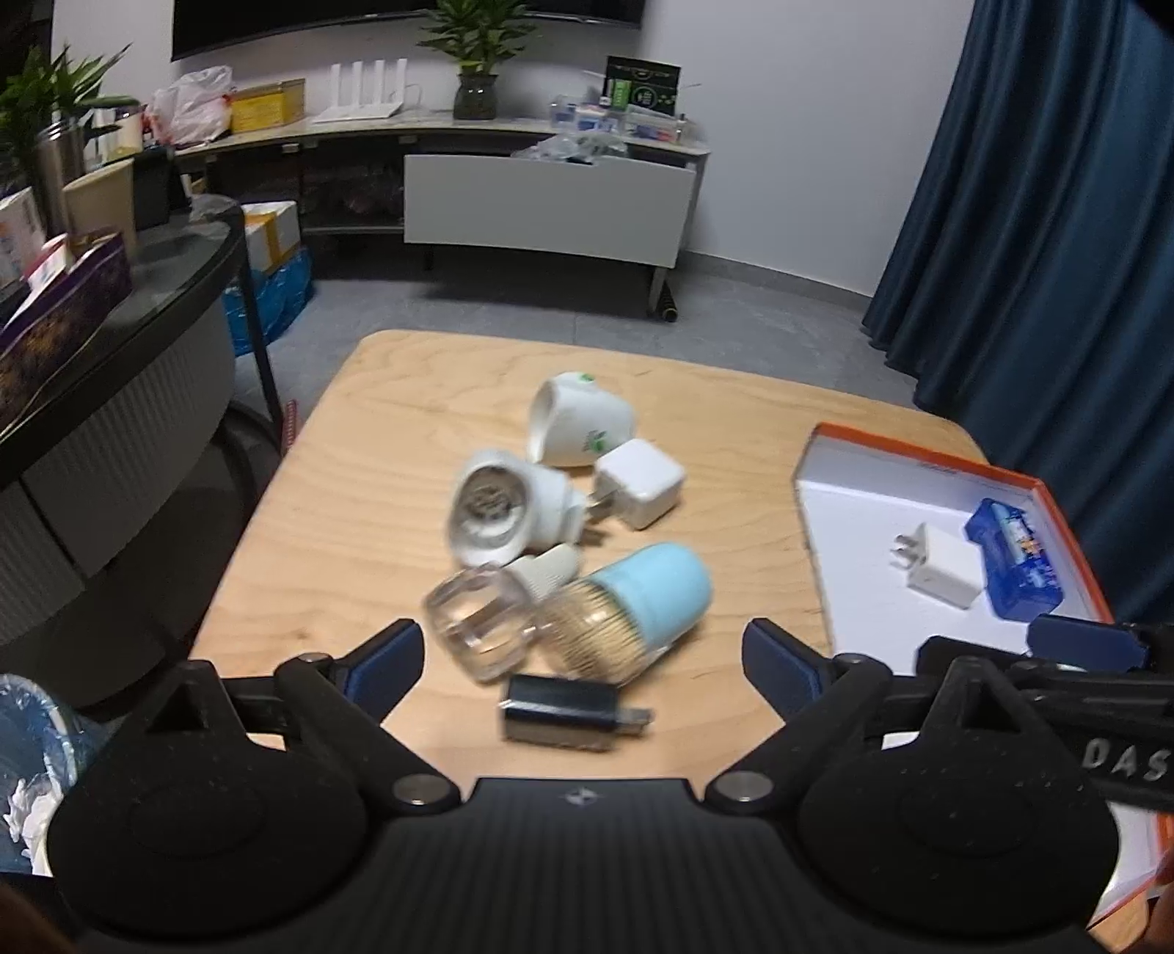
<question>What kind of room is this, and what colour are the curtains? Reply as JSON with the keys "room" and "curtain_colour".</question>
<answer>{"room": "living room", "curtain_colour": "dark blue"}</answer>
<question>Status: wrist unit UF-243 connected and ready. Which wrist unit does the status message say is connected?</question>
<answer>The status message says wrist unit UF-243 is connected.</answer>
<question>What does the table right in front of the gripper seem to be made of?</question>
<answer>Light-coloured wood</answer>
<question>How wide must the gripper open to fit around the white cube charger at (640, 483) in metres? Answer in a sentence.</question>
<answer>The white cube charger at (640, 483) is roughly 0.048 metres across.</answer>
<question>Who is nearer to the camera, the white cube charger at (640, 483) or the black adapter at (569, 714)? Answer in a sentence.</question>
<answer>In the comparison between the white cube charger at (640, 483) and the black adapter at (569, 714), the closer to the camera is the black adapter.</answer>
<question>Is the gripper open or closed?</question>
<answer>Open</answer>
